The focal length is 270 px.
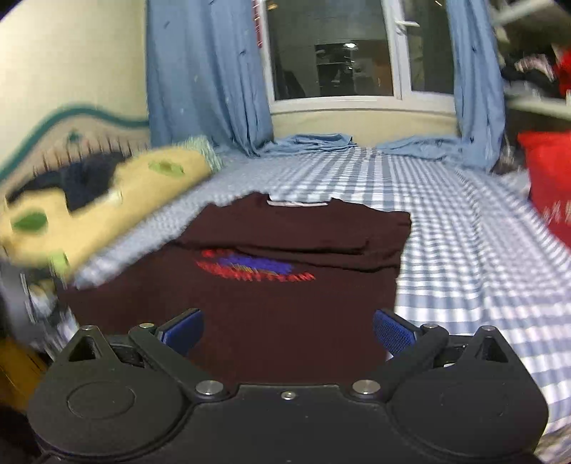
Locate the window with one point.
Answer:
(331, 50)

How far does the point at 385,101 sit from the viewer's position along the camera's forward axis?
4.316ft

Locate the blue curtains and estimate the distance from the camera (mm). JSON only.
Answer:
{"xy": [207, 71], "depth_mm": 1344}

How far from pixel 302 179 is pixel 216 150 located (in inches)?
38.62

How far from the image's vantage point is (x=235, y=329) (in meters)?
0.356

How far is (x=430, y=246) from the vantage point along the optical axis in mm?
476

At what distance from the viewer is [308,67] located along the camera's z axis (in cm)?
142.3

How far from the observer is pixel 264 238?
56.3 centimetres

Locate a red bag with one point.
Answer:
(549,185)

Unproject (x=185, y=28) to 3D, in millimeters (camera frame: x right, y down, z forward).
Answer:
(-695, -1438, 1221)

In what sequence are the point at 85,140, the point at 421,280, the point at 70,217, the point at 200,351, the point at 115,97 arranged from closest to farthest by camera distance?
the point at 200,351 < the point at 421,280 < the point at 70,217 < the point at 85,140 < the point at 115,97

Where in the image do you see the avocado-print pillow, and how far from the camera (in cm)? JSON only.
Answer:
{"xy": [107, 210], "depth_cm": 65.2}

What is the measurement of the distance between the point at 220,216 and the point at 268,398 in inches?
27.36

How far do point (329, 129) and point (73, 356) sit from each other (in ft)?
5.351

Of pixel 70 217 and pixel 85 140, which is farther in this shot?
pixel 85 140

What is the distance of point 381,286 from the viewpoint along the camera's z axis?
394 mm

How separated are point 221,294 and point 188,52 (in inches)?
67.97

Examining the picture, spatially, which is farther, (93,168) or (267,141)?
(267,141)

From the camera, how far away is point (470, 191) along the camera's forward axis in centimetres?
71.1

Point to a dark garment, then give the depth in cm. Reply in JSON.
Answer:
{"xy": [82, 178], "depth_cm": 63.3}

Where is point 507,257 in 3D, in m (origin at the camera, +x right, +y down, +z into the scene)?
(0.446, 0.026, 0.409)

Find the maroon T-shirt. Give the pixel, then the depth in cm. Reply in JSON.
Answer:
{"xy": [286, 293], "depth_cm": 41.0}

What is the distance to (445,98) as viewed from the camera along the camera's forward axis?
1183 millimetres
